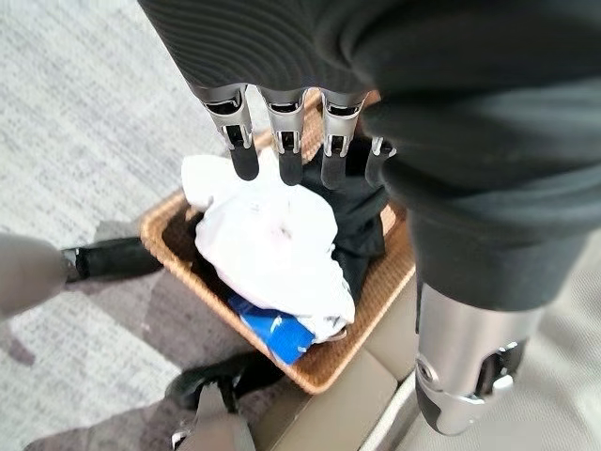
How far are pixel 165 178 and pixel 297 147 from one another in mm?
403

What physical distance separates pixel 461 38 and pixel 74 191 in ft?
1.825

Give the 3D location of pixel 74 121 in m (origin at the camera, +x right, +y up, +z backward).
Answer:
(-0.358, 0.186, -0.456)

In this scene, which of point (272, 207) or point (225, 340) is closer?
point (272, 207)

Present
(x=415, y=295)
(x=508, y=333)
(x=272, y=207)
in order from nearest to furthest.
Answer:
(x=508, y=333) → (x=272, y=207) → (x=415, y=295)

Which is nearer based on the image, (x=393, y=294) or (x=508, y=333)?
(x=508, y=333)

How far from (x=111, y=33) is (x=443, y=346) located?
65.6cm

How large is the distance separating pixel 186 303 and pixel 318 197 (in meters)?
0.299

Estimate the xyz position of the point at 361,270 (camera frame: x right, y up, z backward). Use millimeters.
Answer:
(89, -46, -485)

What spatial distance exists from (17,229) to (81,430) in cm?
31.6

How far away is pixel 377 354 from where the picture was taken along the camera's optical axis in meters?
0.442

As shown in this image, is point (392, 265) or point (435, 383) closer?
point (435, 383)

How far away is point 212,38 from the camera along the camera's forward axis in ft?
0.235

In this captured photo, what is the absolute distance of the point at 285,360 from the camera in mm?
359

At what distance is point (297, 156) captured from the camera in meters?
0.177

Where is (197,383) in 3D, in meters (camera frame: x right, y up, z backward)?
(-0.176, -0.228, -0.477)

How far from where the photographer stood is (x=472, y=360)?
73 millimetres

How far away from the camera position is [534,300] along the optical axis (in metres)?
0.060

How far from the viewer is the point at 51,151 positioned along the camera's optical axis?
44.2 centimetres

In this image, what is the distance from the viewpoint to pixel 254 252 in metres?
0.324

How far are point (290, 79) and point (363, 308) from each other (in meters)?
0.407

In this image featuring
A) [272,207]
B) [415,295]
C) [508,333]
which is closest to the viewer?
[508,333]

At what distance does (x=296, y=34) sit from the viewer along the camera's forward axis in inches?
2.53
